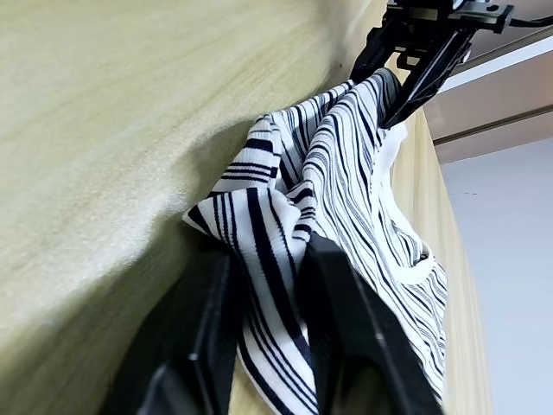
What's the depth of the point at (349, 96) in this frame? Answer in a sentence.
The point at (349, 96) is at a depth of 0.174m.
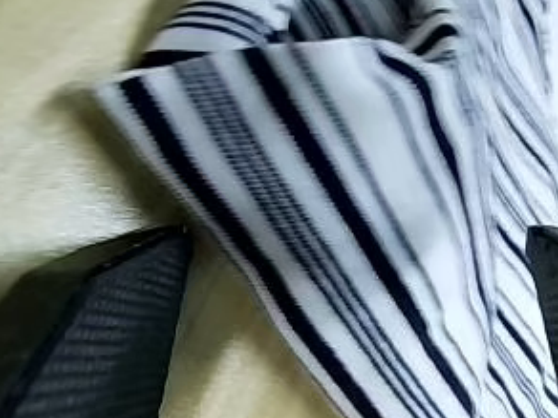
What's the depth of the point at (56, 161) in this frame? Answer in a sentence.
The point at (56, 161) is at a depth of 0.094m.
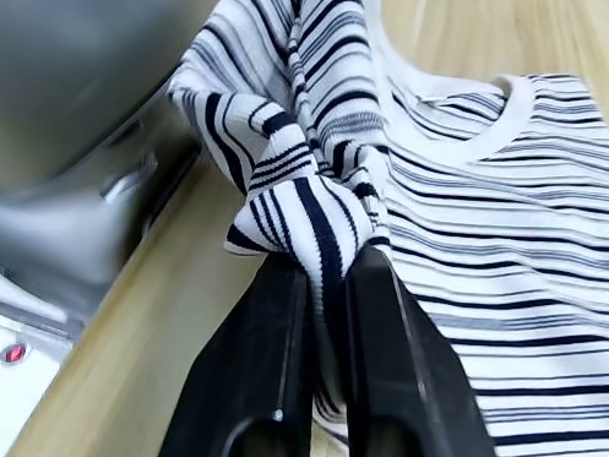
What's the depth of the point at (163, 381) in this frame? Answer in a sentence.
The point at (163, 381) is at a depth of 0.149m.
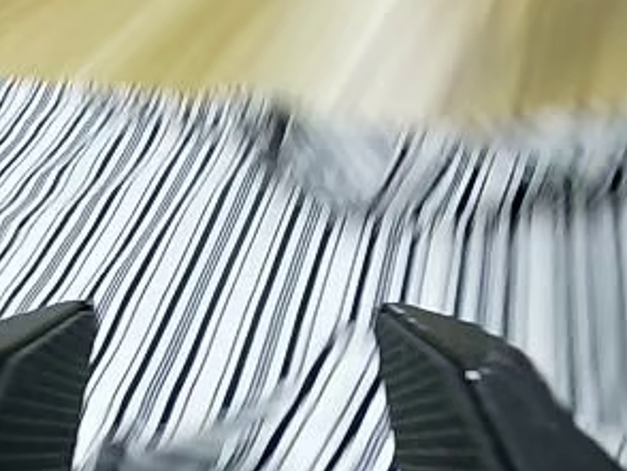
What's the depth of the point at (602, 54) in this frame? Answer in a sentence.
The point at (602, 54) is at a depth of 0.350m.
